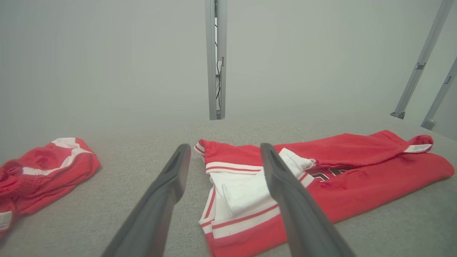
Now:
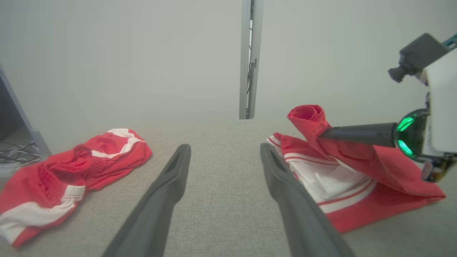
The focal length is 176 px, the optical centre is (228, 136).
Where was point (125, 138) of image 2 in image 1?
[69, 149]
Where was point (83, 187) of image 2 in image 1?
[10, 212]
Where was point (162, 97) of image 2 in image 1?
[124, 99]
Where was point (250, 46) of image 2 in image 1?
[216, 43]
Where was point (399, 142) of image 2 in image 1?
moved
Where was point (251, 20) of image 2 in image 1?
[216, 18]
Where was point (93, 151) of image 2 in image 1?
[25, 168]
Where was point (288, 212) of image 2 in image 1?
on the gripper
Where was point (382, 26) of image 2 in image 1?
[344, 24]
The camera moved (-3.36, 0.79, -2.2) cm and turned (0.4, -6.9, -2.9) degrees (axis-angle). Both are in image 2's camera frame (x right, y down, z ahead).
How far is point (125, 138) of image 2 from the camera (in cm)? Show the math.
Same point in image 1: (69, 149)
Lens distortion: too large to triangulate
Depth ≈ 34.2 cm
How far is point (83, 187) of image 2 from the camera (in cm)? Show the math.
Same point in image 1: (10, 212)
Lens distortion: too large to triangulate
Depth ≈ 23.5 cm
